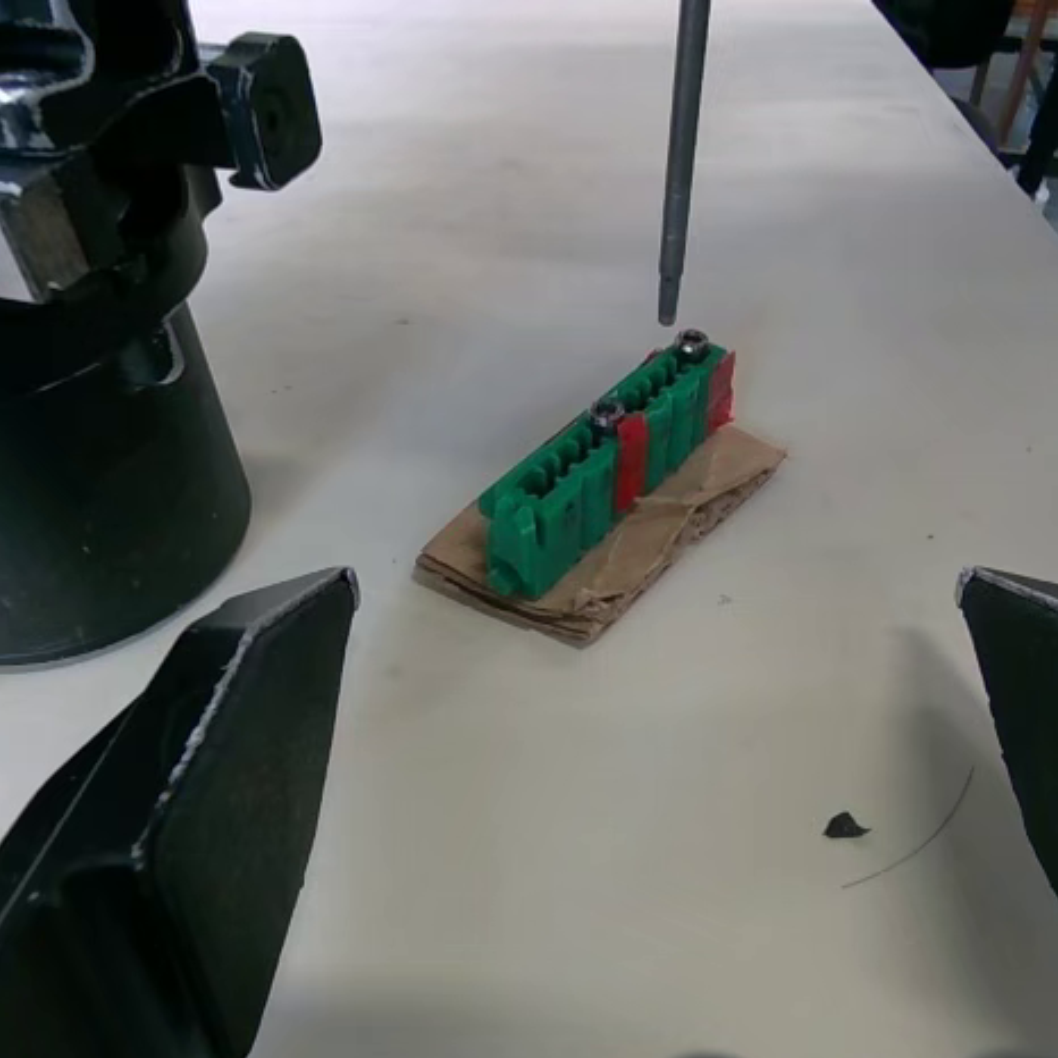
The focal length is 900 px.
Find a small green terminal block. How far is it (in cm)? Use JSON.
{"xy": [552, 509], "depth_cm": 10.9}
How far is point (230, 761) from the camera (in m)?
0.068
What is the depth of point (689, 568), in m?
0.122
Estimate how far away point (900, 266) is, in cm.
18.4
